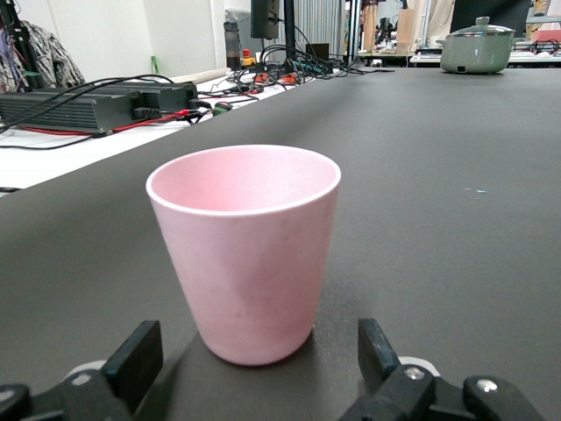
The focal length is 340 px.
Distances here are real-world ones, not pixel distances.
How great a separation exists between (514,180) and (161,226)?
351mm

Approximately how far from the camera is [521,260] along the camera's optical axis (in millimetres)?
216

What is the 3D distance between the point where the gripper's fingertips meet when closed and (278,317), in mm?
38

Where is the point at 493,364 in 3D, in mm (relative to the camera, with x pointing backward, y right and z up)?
(-148, 93, -66)

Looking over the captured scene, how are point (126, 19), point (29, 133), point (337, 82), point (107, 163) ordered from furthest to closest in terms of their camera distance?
point (126, 19) > point (337, 82) > point (29, 133) > point (107, 163)

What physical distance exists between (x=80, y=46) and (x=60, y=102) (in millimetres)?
2074

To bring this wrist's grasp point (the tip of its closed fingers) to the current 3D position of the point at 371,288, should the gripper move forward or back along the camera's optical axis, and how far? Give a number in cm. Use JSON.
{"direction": "forward", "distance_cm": 3.3}

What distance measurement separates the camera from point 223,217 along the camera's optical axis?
0.10 m

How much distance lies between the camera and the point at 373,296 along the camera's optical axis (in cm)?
19.1

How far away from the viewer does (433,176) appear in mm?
350

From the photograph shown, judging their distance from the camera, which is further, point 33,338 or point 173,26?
point 173,26

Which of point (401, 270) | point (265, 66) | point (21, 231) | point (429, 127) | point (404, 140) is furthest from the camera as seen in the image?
point (265, 66)

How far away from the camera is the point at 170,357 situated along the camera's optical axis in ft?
0.51

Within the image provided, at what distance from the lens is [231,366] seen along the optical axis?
0.15 meters

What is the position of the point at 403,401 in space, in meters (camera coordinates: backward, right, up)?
(-0.092, 0.033, -0.051)

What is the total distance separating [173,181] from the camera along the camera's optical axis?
0.476 ft

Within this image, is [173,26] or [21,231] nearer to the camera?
[21,231]

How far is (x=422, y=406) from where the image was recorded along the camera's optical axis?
0.305 ft

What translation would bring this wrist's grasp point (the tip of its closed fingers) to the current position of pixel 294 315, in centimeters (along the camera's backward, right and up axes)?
(2.5, 1.5, 2.1)

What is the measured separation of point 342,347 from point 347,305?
1.16 inches

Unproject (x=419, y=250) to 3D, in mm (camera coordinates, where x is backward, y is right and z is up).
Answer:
(-230, 93, -25)

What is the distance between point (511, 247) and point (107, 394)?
0.810 ft

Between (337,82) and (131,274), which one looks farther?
(337,82)

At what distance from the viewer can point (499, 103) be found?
0.72 metres

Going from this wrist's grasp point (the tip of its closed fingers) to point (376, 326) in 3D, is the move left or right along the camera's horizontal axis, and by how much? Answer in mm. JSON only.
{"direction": "right", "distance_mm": 49}

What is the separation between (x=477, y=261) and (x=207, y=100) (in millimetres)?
802
